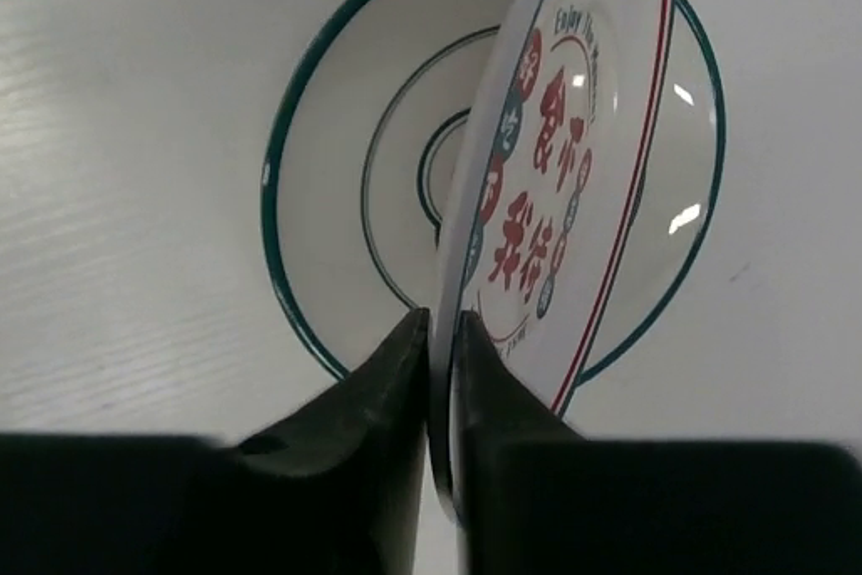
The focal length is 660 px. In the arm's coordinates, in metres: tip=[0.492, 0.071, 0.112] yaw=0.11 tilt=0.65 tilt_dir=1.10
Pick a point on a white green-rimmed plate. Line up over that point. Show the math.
White green-rimmed plate: at (354, 129)
Spot straight below the gripper: (358, 224)
Error right in the picture ~ 0.001 m
Error up in the picture ~ 0.032 m
Picture right, in the arm's axes = (cos(yaw), sin(yaw)) = (cos(0.11), sin(0.11)) = (0.994, 0.110)
Picture up, in the arm's axes = (-sin(yaw), cos(yaw)) = (-0.110, 0.994)
Move = error right * picture right + error up * picture up = 0.001 * (0.994, 0.110) + 0.032 * (-0.110, 0.994) = (-0.003, 0.032) m
New position = tip + move = (0.492, 0.071) + (-0.003, 0.032) = (0.489, 0.103) m
Length of the move = sqrt((-0.003)**2 + 0.032**2) = 0.032 m
Lined up before the move (within 0.02 m)? 0.032 >= 0.02, so no
